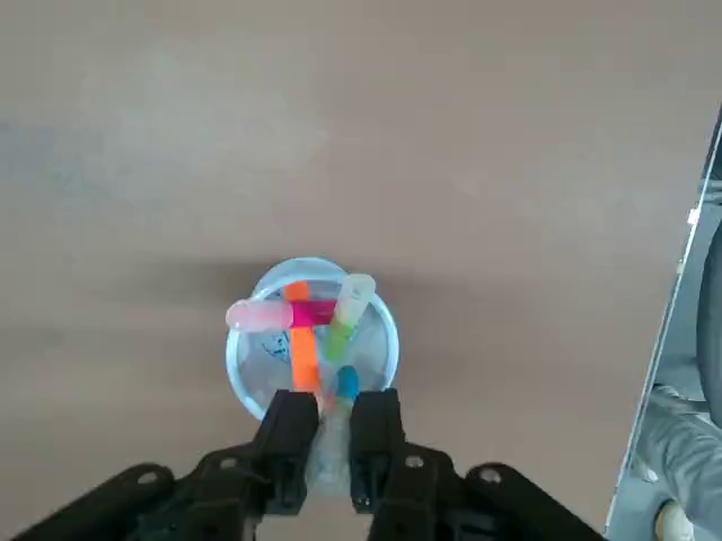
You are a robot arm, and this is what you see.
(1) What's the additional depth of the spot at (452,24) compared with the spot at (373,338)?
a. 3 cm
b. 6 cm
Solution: b
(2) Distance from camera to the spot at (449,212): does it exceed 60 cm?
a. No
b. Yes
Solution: a
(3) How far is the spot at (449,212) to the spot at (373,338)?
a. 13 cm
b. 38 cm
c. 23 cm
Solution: a
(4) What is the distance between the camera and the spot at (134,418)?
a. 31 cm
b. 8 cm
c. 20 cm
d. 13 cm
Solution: a
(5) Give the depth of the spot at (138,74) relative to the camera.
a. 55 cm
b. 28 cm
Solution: b
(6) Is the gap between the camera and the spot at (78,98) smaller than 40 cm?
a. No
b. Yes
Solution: b
